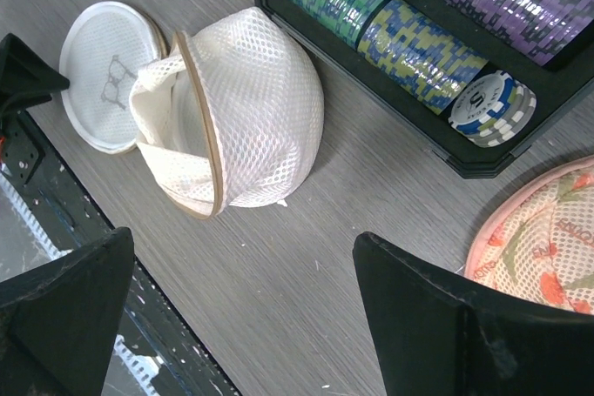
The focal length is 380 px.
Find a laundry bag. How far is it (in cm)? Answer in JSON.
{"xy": [228, 99], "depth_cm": 23.5}
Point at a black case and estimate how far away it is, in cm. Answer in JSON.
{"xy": [561, 86], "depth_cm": 19.8}
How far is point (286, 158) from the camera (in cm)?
27.0
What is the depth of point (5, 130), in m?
0.512
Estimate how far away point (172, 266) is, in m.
0.428
